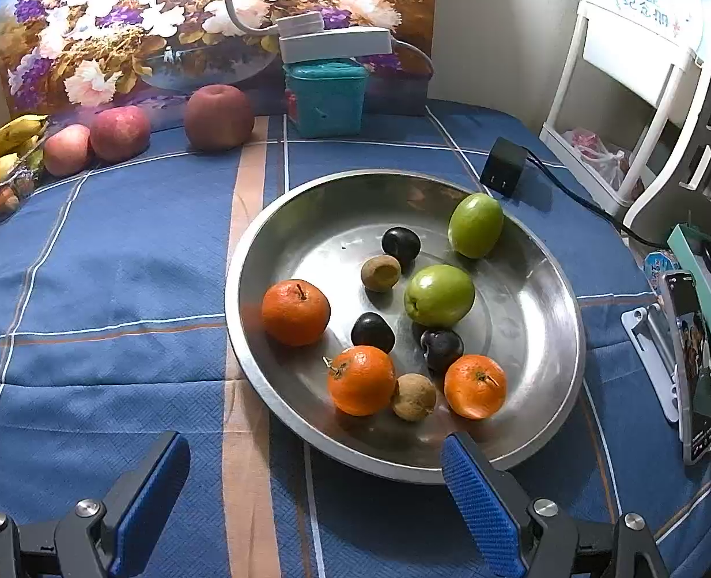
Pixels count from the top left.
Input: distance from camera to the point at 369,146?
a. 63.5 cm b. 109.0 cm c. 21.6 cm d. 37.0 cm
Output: d. 37.0 cm
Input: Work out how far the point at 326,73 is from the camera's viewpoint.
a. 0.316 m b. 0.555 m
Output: a. 0.316 m
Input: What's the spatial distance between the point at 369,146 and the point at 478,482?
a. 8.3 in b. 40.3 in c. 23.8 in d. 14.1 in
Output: d. 14.1 in
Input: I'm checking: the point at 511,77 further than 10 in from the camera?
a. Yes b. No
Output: a. Yes
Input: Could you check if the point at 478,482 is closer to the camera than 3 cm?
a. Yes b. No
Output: b. No
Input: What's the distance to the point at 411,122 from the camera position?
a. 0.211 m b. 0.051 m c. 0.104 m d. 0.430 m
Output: d. 0.430 m
